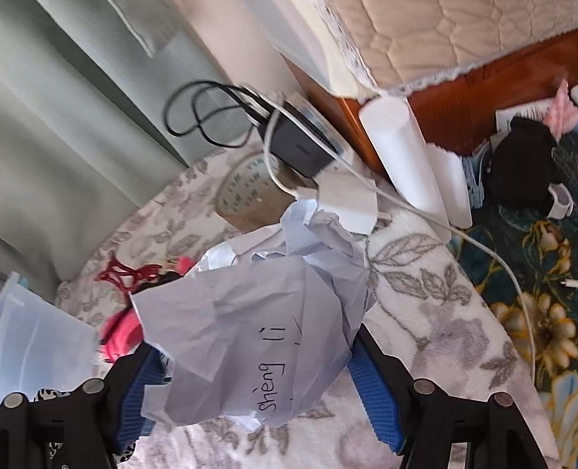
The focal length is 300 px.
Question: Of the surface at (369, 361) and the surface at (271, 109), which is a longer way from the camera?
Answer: The surface at (271, 109).

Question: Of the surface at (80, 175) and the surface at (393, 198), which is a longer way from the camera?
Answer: The surface at (80, 175).

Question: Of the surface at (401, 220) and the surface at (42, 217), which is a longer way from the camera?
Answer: The surface at (42, 217).

